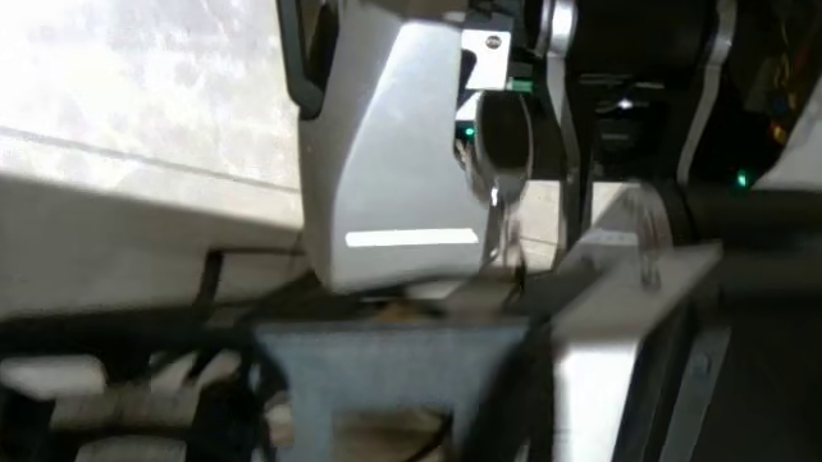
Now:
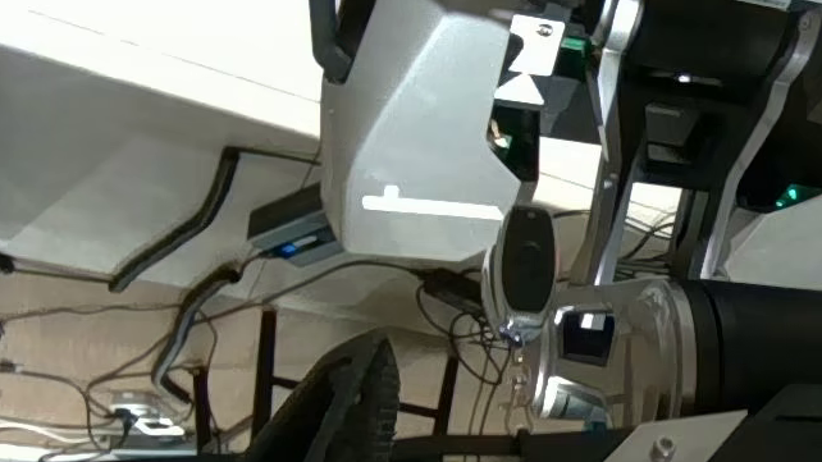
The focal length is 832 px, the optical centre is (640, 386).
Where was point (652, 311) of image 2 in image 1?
[630, 214]
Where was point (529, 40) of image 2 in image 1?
[480, 54]
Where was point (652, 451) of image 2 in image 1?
[642, 279]
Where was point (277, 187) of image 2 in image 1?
[262, 283]
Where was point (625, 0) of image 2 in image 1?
[560, 4]
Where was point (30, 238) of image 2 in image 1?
hidden
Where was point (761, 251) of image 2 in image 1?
hidden
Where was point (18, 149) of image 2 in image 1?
[13, 279]
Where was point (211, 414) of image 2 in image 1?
out of view
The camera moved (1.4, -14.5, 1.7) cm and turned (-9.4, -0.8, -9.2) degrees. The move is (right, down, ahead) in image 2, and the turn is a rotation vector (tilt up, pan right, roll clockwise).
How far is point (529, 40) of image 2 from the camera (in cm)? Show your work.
Same point in image 1: (480, 54)
Lens distortion: small
Corrected for the turn = (480, 54) rotated by (9.4, 0.8, 9.2) degrees = (550, -139)
Disparity in y = -139 - 40 = -179 px
Pixels from centre = -139 - 386 = -525 px
Depth = (focal length · move down - pixels from centre · move ahead) / disparity = (832 · (-14.5) - (-525) · 1.7) / (-179) = (-12064 - (-892.5)) / (-179) = -11171.5 / (-179) = 62.4 cm
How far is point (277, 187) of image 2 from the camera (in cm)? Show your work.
Same point in image 1: (262, 283)
Lens distortion: small
Corrected for the turn = (262, 283) rotated by (9.4, 0.8, 9.2) degrees = (294, 81)
Disparity in y = 81 - 187 = -106 px
Pixels from centre = 81 - 386 = -305 px
Depth = (focal length · move down - pixels from centre · move ahead) / disparity = (832 · (-14.5) - (-305) · 1.7) / (-106) = (-12064 - (-518.5)) / (-106) = -11545.5 / (-106) = 108.9 cm
